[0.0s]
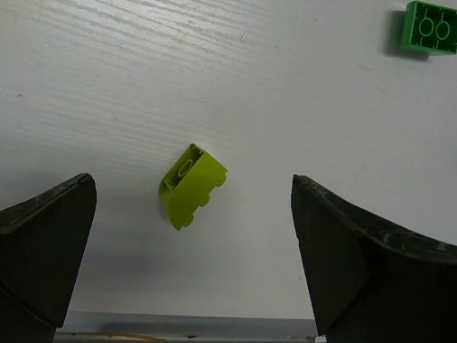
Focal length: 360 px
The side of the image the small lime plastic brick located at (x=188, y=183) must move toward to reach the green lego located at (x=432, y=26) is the right.
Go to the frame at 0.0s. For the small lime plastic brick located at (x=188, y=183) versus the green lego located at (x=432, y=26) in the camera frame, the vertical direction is down.
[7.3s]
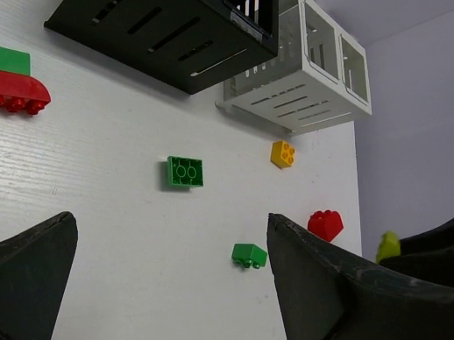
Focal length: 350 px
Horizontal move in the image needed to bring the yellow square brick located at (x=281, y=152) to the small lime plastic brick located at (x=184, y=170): left.
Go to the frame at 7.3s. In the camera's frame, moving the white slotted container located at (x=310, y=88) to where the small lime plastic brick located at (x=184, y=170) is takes 15 cm to the left, 10 cm down and 3 cm back.
